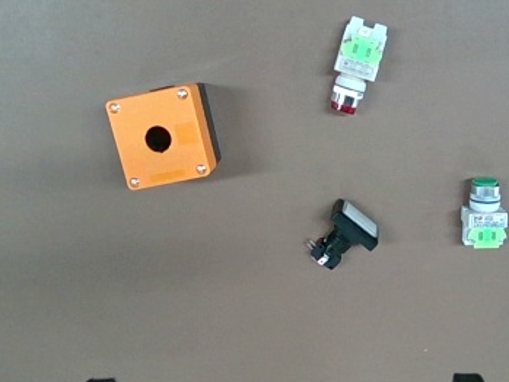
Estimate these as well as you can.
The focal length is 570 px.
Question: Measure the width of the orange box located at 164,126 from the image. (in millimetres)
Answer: 79 millimetres

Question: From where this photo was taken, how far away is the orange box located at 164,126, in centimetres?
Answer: 46.5 centimetres

